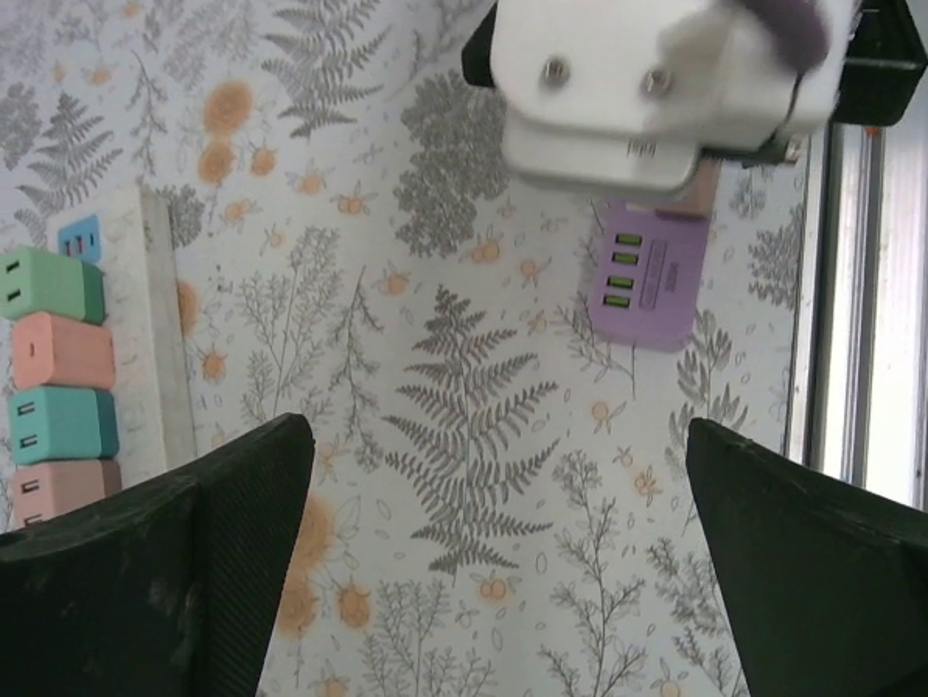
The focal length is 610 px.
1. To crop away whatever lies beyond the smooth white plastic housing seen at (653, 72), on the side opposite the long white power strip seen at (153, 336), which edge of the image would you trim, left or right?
right
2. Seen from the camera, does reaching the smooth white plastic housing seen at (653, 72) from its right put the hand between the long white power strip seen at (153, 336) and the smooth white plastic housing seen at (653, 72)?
no
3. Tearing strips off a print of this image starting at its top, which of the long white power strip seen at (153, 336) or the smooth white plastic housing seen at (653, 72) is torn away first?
the smooth white plastic housing
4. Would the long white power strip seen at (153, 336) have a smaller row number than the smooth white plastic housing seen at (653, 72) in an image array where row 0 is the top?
no
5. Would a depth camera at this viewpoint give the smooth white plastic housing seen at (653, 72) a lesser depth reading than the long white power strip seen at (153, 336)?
yes
